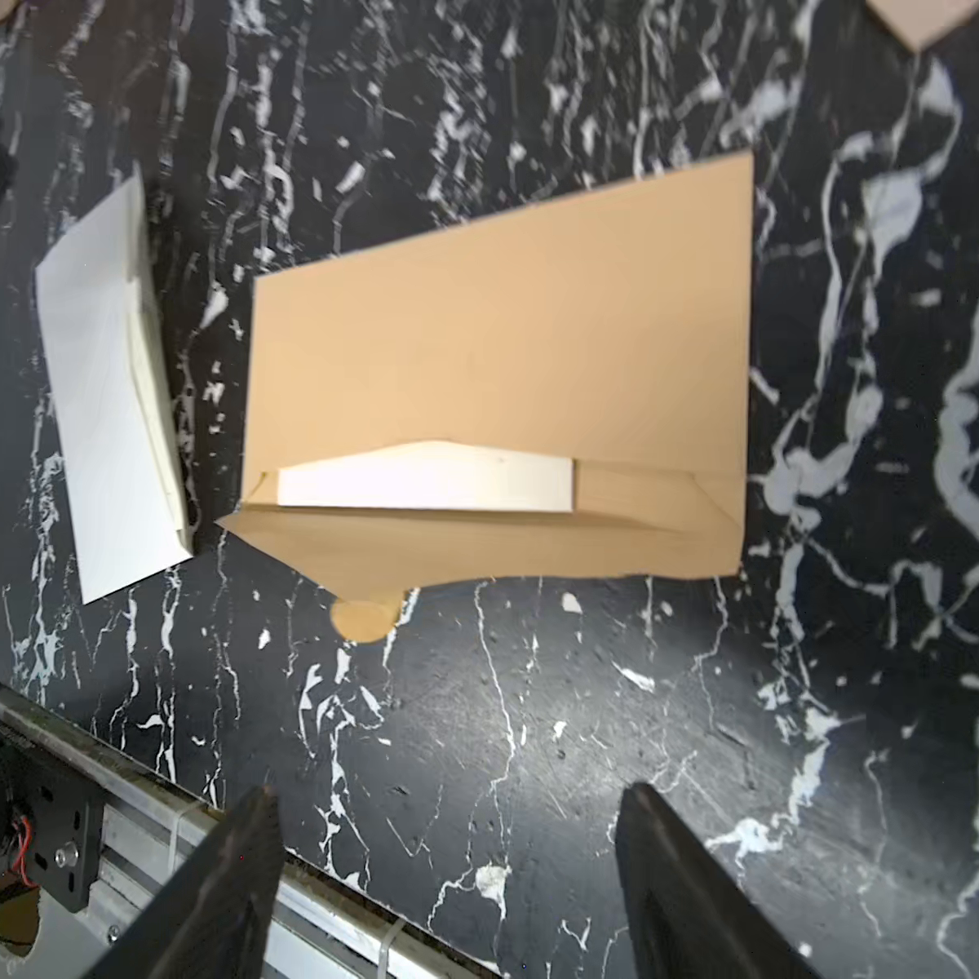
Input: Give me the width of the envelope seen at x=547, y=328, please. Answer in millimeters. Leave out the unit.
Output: 132
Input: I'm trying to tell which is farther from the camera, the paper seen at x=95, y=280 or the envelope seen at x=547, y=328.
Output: paper
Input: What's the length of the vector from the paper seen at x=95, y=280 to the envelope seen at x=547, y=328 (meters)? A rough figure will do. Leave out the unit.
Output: 0.29
